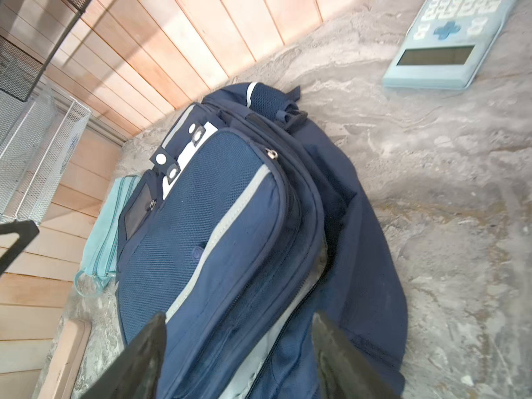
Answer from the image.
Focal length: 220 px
Input: Would a person carrying the bag at (254, 244) over to the pale calculator at (456, 28) have to move it toward the right or the left side of the photo?
Output: right
Input: To reach the bag at (254, 244), which is stationary, would the pale calculator at (456, 28) move closer to the camera or farther from the camera?
Output: closer
Input: On screen, is the pale calculator at (456, 28) positioned down or up compared with the bag at (254, 244)?
Output: up
